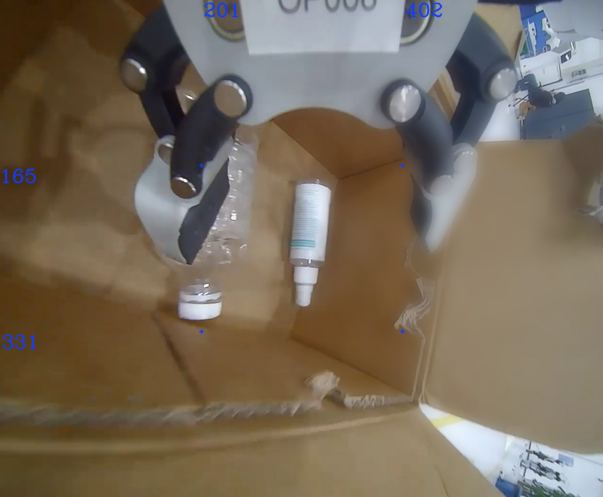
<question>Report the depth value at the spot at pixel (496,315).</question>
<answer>About 148 mm.</answer>
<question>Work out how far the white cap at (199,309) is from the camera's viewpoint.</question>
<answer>Maybe 165 mm.</answer>
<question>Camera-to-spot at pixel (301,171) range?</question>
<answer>Depth: 283 mm.</answer>
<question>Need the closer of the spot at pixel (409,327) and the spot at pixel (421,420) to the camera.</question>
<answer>The spot at pixel (421,420) sits closer.</answer>
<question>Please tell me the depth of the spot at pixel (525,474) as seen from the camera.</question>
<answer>It's 3725 mm away.</answer>
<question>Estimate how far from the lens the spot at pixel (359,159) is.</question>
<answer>Its depth is about 276 mm.</answer>
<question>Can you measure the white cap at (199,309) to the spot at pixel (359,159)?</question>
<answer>I get 236 mm.</answer>
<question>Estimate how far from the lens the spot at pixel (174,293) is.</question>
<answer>Maybe 192 mm.</answer>
